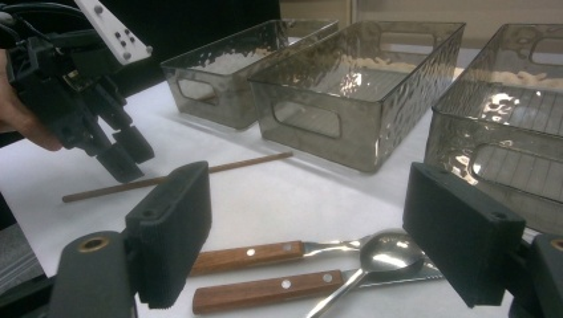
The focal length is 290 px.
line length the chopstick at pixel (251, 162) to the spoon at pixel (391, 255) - 17.0 centimetres.
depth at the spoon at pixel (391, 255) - 20.3 centimetres.
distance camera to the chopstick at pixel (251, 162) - 31.6 centimetres.
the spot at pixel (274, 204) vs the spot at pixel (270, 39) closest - The spot at pixel (274, 204).
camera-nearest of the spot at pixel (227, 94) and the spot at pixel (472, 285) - The spot at pixel (472, 285).
